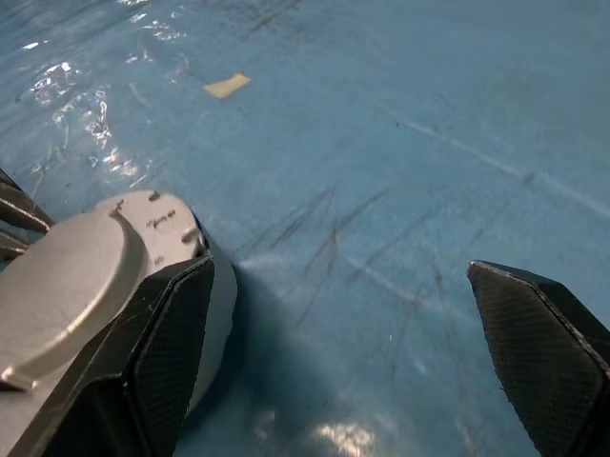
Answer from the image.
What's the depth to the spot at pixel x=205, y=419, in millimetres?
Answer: ~124 mm
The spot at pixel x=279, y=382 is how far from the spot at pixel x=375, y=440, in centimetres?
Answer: ~3.5 cm
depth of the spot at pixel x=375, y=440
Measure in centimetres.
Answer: ~11.0 cm
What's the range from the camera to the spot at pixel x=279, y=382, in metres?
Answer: ~0.126 m
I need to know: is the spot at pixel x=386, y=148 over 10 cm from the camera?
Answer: yes
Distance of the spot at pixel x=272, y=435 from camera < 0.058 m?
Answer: no
